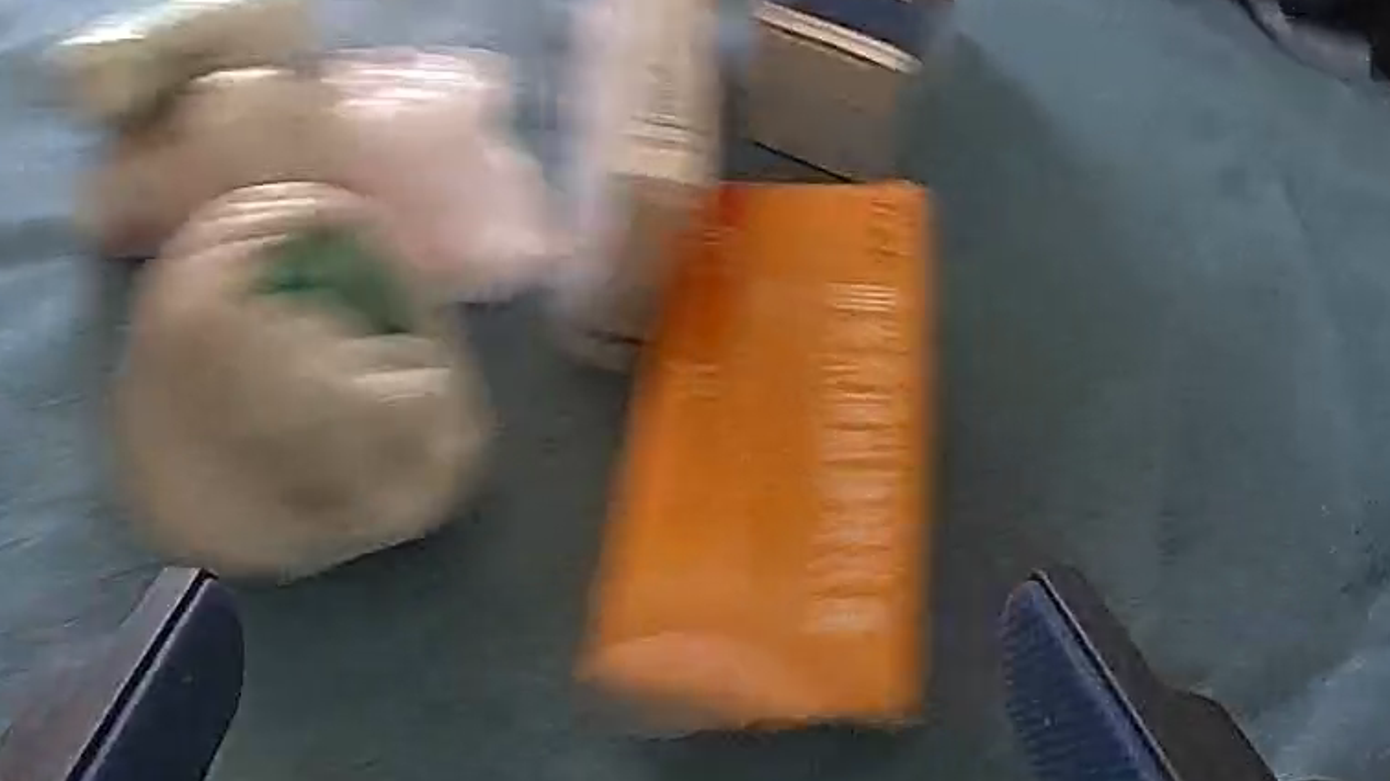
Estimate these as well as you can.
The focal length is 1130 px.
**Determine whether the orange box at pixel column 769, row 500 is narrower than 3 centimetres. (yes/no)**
No.

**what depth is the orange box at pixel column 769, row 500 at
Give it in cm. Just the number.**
17.2

